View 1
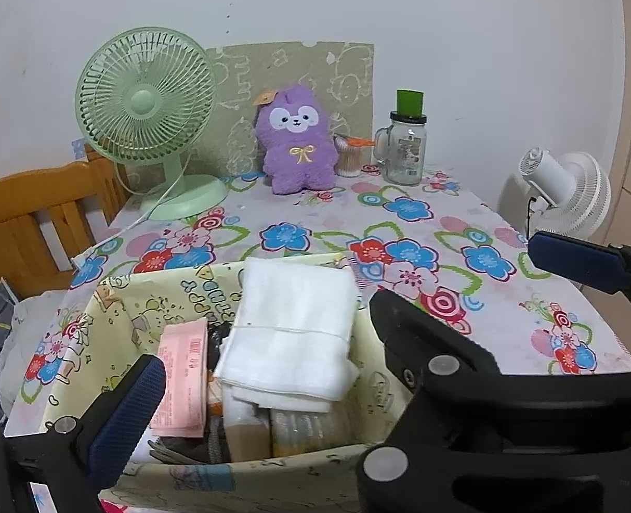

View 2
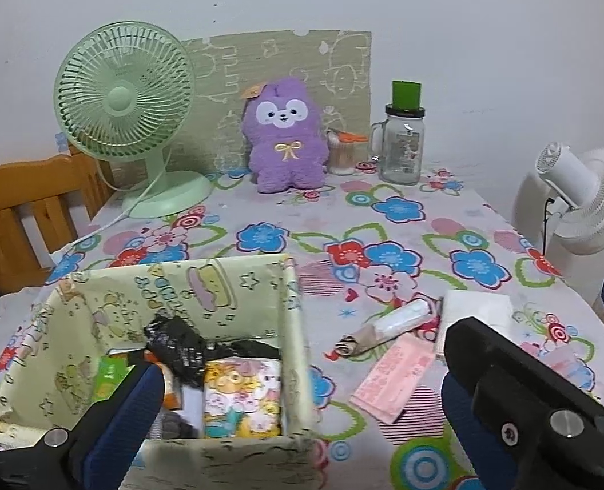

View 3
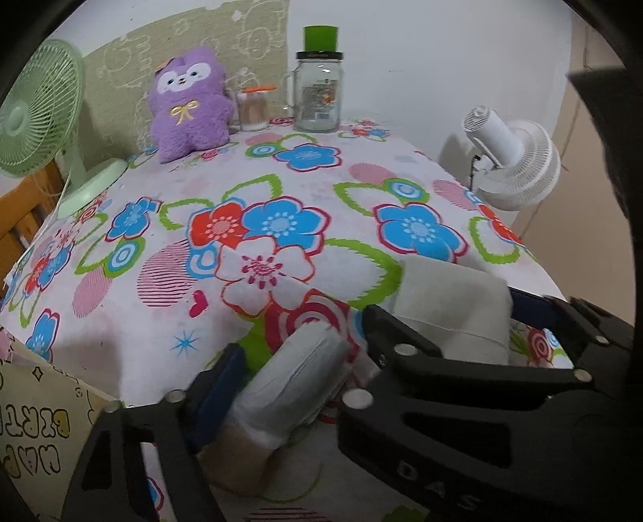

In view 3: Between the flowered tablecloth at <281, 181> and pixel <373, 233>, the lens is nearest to pixel <373, 233>.
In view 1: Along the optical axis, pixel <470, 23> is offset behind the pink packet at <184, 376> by 37.1 cm.
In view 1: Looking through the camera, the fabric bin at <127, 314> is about 23.2 cm away.
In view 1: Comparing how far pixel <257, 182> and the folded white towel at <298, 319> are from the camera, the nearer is the folded white towel at <298, 319>.
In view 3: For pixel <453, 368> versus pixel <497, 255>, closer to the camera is pixel <453, 368>.
